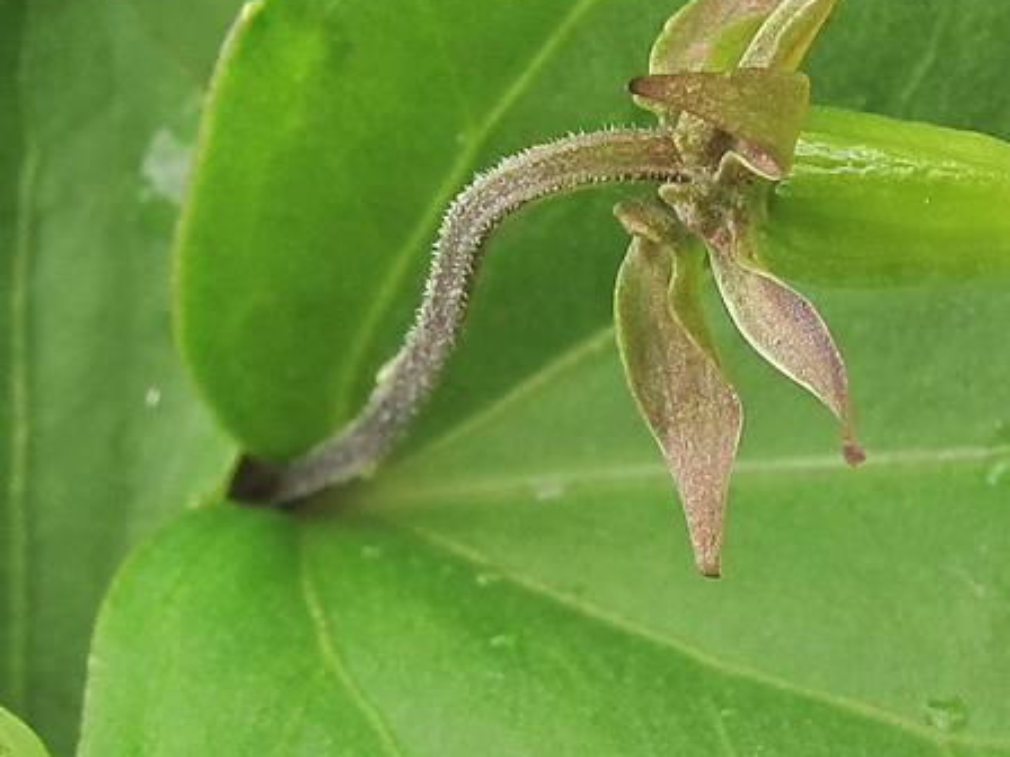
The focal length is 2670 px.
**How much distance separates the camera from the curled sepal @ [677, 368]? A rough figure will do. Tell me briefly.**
The camera depth at the curled sepal @ [677, 368] is 6 cm.

